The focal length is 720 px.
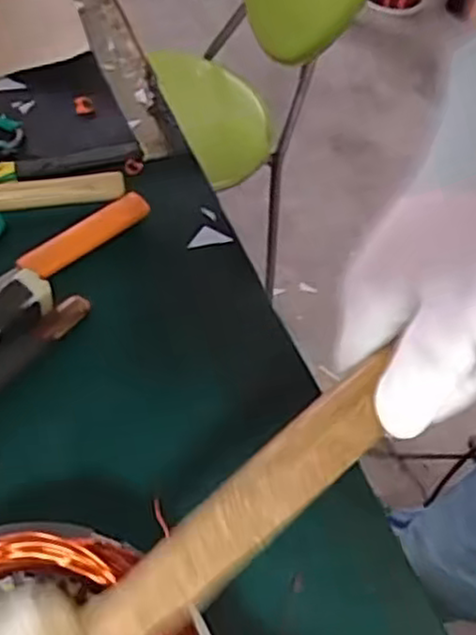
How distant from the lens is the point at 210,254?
2.014 feet

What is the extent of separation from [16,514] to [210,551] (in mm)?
261

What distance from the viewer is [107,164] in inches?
26.08

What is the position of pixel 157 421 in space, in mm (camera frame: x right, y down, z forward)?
(-57, 73, 495)

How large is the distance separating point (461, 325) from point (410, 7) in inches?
101.49

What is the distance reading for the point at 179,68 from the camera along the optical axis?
1.332m

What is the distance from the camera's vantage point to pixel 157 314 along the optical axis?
56.0 centimetres

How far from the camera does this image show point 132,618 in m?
0.236

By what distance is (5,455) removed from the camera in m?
0.466

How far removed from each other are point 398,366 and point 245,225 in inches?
65.00

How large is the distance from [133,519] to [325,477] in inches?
9.88

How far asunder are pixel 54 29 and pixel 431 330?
69.5 cm

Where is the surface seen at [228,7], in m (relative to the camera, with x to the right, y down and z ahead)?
(-0.041, -1.136, 2.714)

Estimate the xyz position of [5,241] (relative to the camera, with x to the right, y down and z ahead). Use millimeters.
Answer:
(-196, -63, 592)

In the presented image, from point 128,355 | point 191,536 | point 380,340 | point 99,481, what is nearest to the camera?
point 191,536

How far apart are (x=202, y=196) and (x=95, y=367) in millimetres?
212

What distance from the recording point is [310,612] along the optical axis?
1.458ft

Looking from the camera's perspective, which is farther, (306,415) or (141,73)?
(141,73)

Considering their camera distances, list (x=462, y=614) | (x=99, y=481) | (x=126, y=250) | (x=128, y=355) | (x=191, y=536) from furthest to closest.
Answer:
(x=462, y=614) > (x=126, y=250) > (x=128, y=355) > (x=99, y=481) > (x=191, y=536)

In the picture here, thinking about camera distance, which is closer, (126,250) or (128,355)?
(128,355)

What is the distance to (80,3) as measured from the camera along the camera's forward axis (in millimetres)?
841

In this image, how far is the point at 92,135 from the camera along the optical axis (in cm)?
68.8

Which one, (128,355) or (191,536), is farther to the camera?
(128,355)
